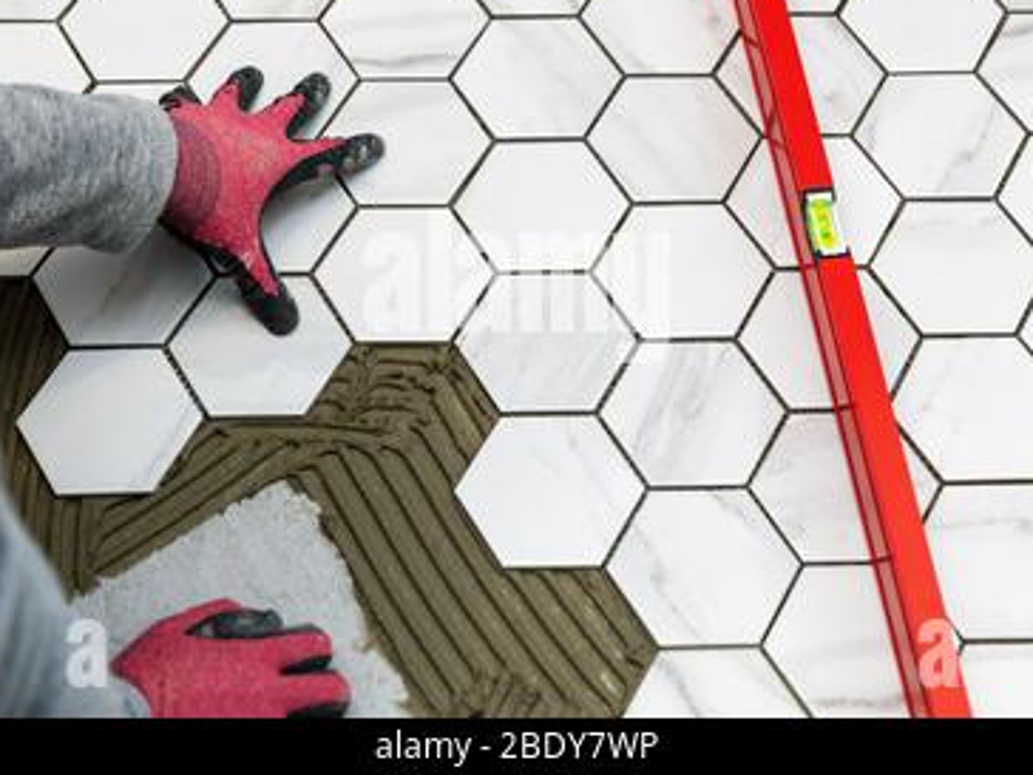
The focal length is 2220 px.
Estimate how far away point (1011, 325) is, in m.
1.751
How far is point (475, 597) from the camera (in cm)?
163.6
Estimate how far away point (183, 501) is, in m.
1.666
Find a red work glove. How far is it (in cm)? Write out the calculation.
Location: (251, 177)
Endpoints: (256, 316), (262, 75)
Apparent size = √((262 − 256)² + (316 − 75)²) = 241 px
True size ≈ 18.6 cm
Distance = focal length × true size / apparent size = 2220 × 18.6 / 241 = 171.3 cm
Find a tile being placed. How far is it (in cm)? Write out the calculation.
Location: (702, 569)
Endpoints: (620, 543), (784, 591)
Apparent size = √((784 − 620)² + (591 − 543)²) = 171 px
True size ≈ 12.8 cm
Distance = focal length × true size / apparent size = 2220 × 12.8 / 171 = 166.2 cm
